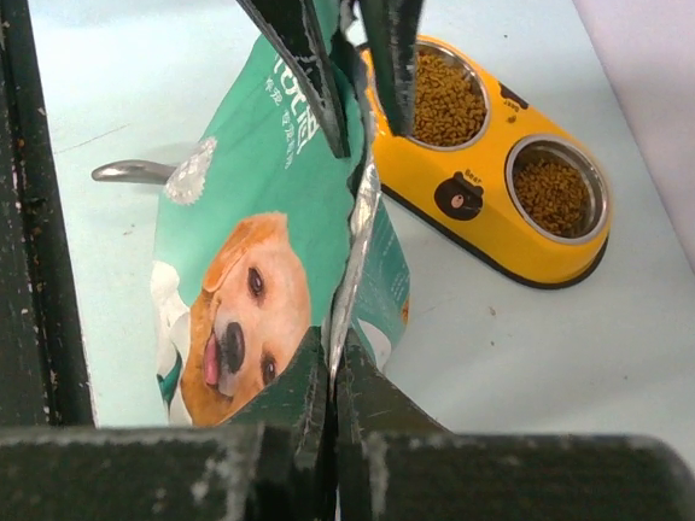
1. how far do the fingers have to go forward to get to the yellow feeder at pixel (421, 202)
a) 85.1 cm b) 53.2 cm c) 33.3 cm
c
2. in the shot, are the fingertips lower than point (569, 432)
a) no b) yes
a
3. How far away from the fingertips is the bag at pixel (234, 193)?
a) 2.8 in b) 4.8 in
b
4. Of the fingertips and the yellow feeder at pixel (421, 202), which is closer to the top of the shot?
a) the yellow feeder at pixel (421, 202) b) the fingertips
a
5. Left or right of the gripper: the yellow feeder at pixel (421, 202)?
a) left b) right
b
